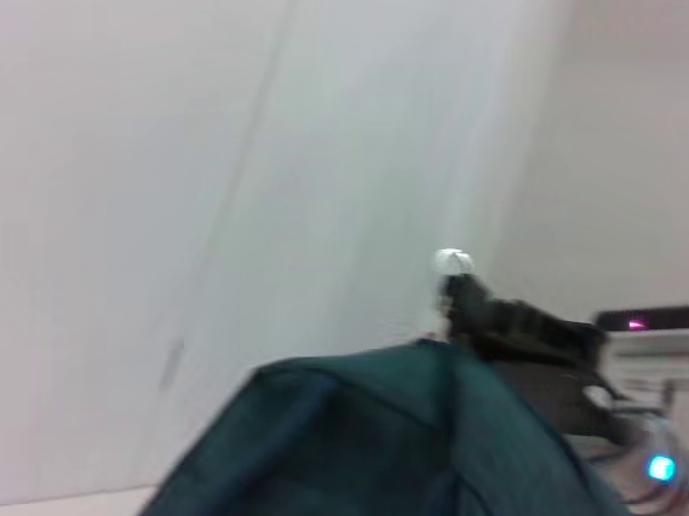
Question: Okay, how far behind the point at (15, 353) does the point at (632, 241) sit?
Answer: 104.2 cm

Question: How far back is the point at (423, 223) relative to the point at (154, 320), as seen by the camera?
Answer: 51.0 cm

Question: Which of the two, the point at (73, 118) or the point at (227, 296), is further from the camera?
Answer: the point at (227, 296)

